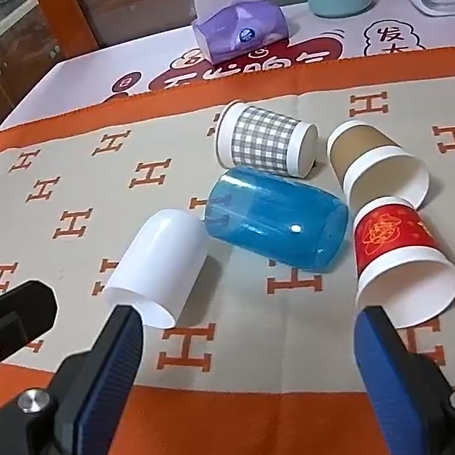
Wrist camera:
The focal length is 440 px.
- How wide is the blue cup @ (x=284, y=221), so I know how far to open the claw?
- Close to 65 mm.
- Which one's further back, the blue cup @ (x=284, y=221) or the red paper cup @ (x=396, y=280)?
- The blue cup is further away.
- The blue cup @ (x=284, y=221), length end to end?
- 115 mm, roughly.
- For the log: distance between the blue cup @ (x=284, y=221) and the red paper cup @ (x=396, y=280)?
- About 96 mm, straight-line.
